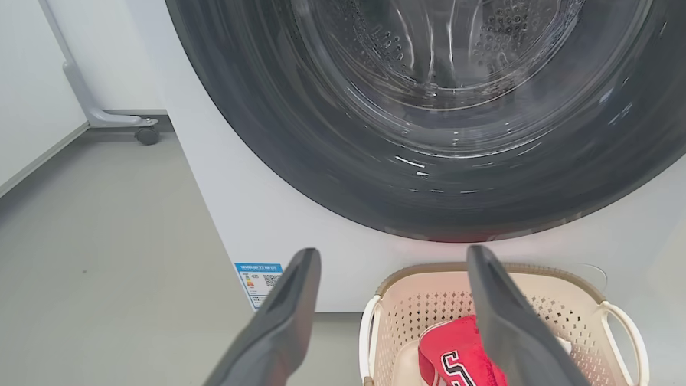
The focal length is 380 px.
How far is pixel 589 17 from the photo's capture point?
31.0 centimetres

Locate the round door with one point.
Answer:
(663,114)

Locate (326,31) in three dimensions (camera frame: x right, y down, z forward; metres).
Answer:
(-0.014, -0.152, 0.363)

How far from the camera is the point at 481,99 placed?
0.370 m

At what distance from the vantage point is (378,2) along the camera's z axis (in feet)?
1.154

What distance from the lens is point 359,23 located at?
362 mm

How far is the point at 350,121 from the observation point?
0.385 meters

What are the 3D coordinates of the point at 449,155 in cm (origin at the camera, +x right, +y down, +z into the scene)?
(11.1, -3.9, 38.2)

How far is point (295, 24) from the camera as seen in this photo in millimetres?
354

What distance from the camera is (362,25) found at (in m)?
0.363

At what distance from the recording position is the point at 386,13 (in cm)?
35.6

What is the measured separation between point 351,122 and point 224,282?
1.151 feet
